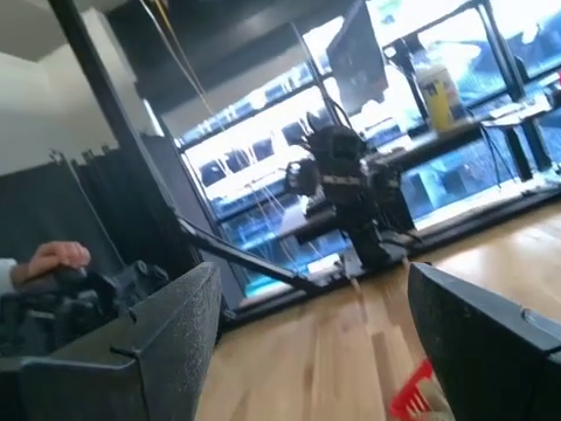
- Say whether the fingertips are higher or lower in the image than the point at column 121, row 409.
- Higher
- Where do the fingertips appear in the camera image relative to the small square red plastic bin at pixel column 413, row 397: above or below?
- Above
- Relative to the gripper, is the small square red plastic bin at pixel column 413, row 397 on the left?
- Nope
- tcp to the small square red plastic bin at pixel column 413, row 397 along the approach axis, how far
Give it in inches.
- Approximately 6.0 inches
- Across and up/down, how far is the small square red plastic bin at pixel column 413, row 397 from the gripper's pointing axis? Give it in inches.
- Right 3.9 inches, then down 8.2 inches
